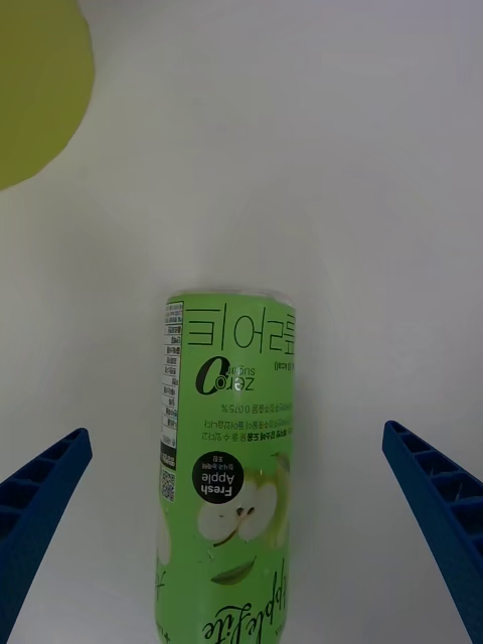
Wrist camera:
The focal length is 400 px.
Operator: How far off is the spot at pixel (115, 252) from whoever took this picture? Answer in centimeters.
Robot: 23.7 cm
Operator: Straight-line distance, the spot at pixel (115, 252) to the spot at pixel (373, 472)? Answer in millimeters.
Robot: 195 mm
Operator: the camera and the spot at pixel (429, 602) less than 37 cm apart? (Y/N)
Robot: Y
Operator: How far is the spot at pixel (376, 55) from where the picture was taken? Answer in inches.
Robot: 9.3 in
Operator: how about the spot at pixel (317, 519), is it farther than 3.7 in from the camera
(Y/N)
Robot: Y
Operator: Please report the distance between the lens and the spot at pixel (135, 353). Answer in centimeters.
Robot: 23.1 cm
